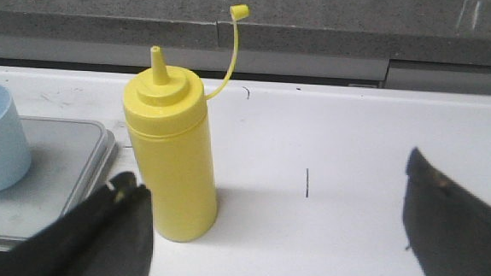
Looking down the gripper's axis, how far ahead of the tips is the cup?
=> 240 millimeters.
How far to the left or right of where the gripper is pointing is the cup?
=> 236 millimeters to the left.
